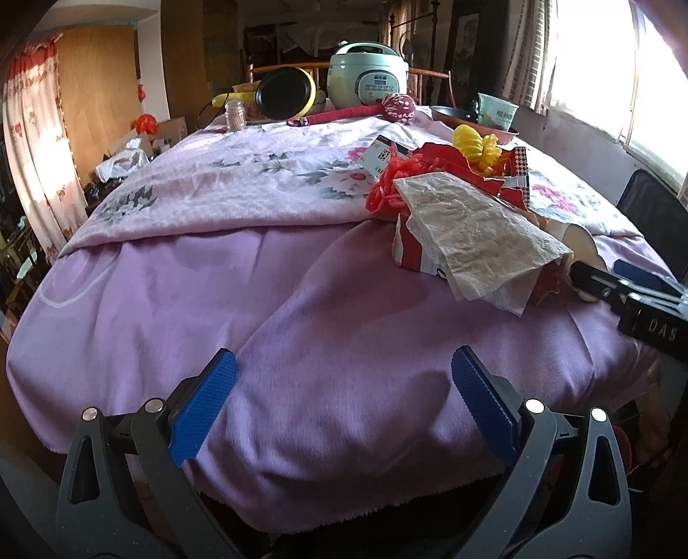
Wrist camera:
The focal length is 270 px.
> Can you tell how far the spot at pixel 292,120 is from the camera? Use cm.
approximately 52 centimeters
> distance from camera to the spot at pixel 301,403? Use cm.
approximately 10 centimeters
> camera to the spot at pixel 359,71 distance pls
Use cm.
approximately 51 centimeters
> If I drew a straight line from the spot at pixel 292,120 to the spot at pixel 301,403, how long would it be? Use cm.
approximately 59 centimeters
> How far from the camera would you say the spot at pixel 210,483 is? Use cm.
approximately 8 centimeters
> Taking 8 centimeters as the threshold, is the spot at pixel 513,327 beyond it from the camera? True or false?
true
